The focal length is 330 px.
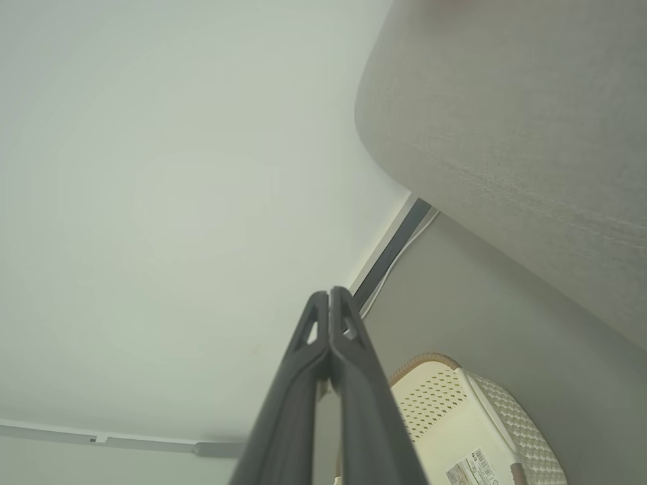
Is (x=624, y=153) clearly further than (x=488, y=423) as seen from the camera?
No

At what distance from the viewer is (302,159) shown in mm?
663

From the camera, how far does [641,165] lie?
5.37 inches

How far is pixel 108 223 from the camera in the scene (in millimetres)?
617

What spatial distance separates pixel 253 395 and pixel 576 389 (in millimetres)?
794

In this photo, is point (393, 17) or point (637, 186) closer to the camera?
point (637, 186)

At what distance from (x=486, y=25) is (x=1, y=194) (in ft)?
2.371

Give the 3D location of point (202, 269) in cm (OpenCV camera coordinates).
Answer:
(-26.0, 5.9, 71.2)

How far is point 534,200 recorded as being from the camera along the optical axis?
0.188 metres

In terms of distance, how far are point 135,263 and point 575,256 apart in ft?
2.341

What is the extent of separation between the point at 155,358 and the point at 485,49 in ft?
2.826

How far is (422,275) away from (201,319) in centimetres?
51.7

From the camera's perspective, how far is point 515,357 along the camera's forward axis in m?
0.482

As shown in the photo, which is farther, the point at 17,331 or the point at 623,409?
the point at 17,331

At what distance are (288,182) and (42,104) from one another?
15.96 inches

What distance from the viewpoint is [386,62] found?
1.261ft

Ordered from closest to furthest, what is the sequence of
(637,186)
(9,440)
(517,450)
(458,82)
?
(637,186), (458,82), (517,450), (9,440)

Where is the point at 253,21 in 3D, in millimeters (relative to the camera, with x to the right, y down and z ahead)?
(-109, -344, 539)

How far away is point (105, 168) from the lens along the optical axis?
575 millimetres

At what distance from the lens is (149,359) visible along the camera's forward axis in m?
0.781

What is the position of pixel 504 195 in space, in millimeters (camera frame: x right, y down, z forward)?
(115, -30, 212)

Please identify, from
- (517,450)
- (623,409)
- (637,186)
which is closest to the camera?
(637,186)

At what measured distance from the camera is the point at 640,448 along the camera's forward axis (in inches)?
12.77
